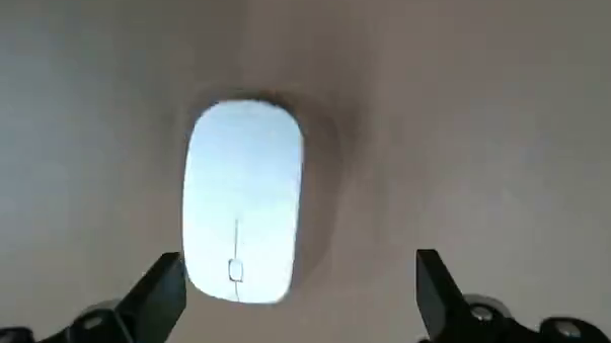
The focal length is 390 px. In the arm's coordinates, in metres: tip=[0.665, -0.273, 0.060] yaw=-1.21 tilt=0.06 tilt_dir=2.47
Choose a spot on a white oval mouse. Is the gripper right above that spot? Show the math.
White oval mouse: at (243, 200)
Where the gripper would land: (314, 204)
Offset right in the image ≈ -0.031 m
Offset up in the image ≈ 0.012 m
Image right, in the arm's axes = (cos(yaw), sin(yaw)) = (cos(-1.21), sin(-1.21)) = (0.353, -0.936)
Image up, in the arm's axes = (-sin(yaw), cos(yaw)) = (0.936, 0.353)
Move = offset right × image right + offset up × image up = -0.031 × (0.353, -0.936) + 0.012 × (0.936, 0.353) = (0.000, 0.033) m
Goal = tip + move = (0.665, -0.273) + (0.000, 0.033) = (0.665, -0.240) m
Distance to move = √(0.000² + 0.033²) = 0.033 m
Lined up (within 0.02 m)? 0.033 ≥ 0.02, so no
